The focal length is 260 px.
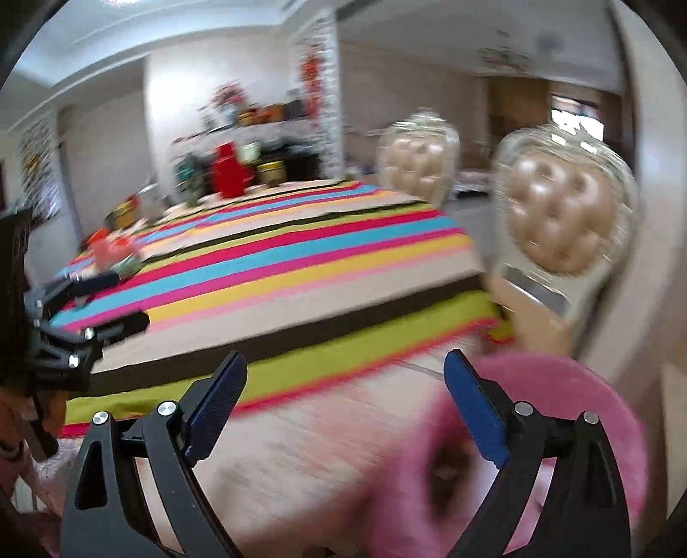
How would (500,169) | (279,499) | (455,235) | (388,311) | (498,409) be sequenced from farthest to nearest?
1. (500,169)
2. (455,235)
3. (388,311)
4. (279,499)
5. (498,409)

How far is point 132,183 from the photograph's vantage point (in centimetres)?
270.3

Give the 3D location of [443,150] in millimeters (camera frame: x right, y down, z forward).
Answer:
(460, -632, 1078)

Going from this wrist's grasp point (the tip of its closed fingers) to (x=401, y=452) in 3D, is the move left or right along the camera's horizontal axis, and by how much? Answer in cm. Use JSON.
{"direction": "right", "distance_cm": 3.8}

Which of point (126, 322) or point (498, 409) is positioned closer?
point (498, 409)

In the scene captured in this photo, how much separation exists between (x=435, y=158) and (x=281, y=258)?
40.71 inches

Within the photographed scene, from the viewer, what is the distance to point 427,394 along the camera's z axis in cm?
20.3

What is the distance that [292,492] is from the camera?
0.136m

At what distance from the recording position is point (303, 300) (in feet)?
1.094

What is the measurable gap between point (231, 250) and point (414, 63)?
182.26 inches

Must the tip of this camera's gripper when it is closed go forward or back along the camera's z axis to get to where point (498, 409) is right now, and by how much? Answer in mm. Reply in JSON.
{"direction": "back", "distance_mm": 58}

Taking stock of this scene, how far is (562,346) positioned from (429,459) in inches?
27.84

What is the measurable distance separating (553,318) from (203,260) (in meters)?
0.962

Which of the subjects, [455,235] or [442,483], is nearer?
[442,483]

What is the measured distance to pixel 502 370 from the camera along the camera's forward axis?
20.6 centimetres

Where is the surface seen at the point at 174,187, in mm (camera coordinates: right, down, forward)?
(-1889, -1054, 2323)

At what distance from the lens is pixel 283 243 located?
1.645 feet

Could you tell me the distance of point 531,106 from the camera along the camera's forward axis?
3187 millimetres

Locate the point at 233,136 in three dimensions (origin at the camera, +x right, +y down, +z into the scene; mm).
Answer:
(-1170, -1526, 2251)

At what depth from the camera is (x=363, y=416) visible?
0.191m

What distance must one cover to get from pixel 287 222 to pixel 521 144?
83.0cm

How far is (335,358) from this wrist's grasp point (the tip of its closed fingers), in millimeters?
122

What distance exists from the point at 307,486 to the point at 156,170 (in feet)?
10.521

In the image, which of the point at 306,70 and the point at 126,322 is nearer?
the point at 126,322

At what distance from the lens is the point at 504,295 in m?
0.766

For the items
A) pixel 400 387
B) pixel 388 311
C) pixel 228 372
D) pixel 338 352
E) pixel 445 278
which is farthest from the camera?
pixel 445 278

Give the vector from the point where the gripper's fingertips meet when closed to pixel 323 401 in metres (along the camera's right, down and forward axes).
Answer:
(-0.020, 0.061, 0.076)
